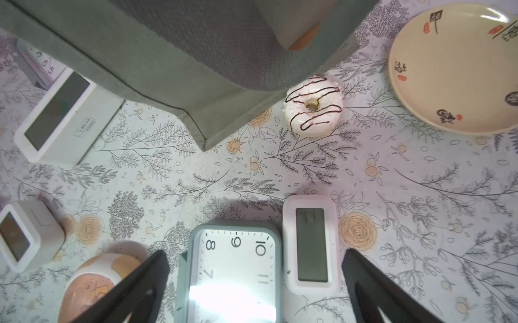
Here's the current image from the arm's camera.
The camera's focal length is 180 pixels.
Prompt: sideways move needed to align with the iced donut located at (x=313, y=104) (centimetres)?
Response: Right: 6.5 centimetres.

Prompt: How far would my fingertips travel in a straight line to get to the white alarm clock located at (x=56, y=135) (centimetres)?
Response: 31.6 centimetres.

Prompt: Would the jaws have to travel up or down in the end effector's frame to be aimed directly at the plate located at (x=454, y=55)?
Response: Up.

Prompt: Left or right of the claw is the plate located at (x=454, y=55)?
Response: Right.

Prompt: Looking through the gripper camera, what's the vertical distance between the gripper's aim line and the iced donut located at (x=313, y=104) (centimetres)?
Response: Up: 4.6 centimetres.

